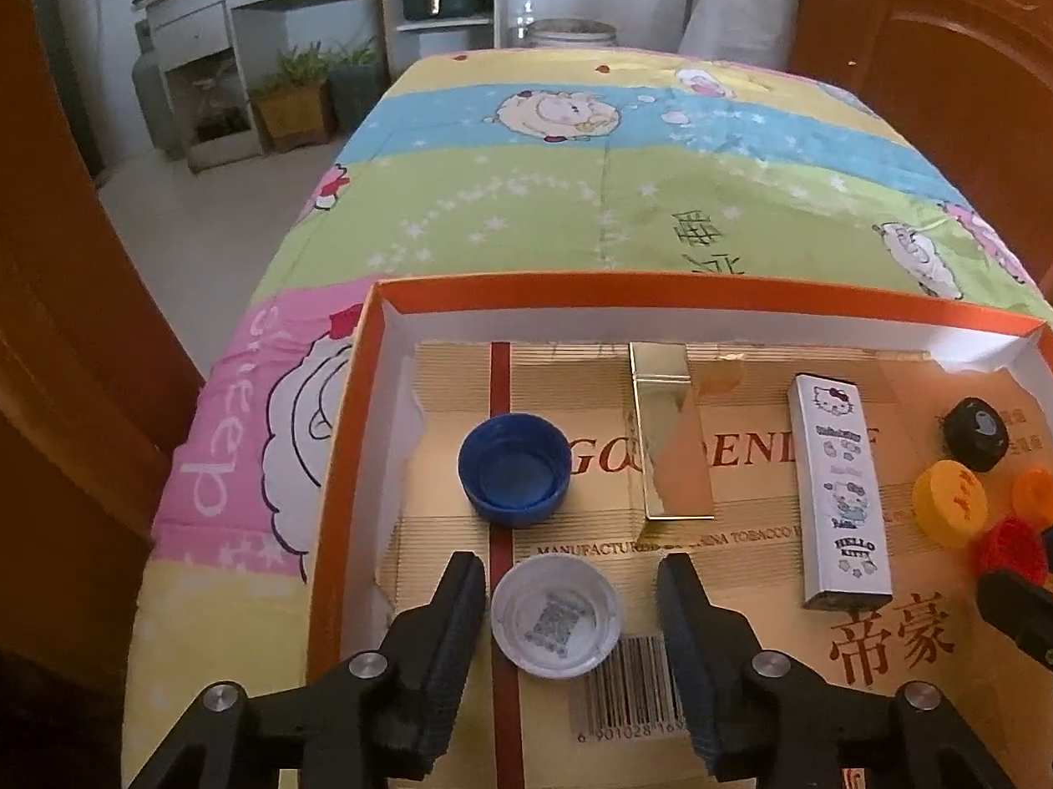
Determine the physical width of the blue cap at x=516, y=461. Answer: about 1.2 inches
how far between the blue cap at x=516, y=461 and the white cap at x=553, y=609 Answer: about 1.6 inches
